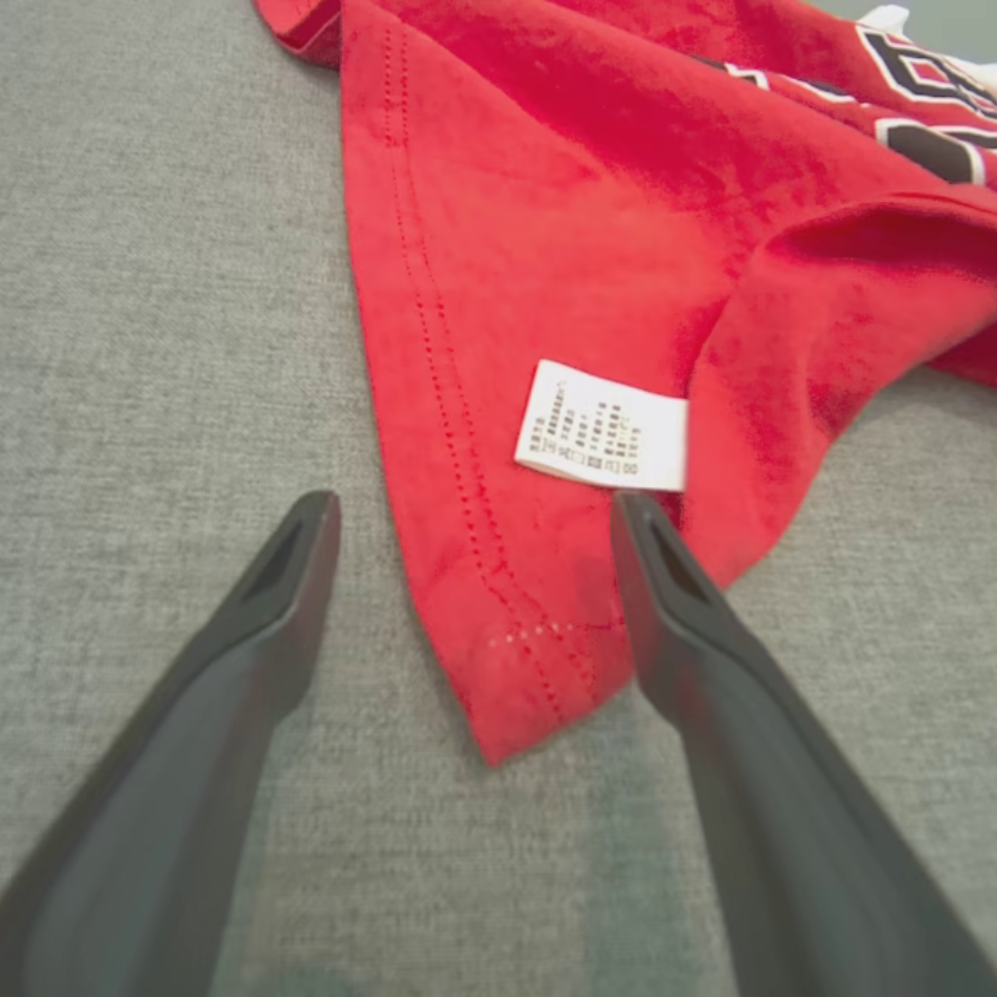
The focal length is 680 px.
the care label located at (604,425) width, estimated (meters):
0.031
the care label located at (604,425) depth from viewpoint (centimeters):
13.0
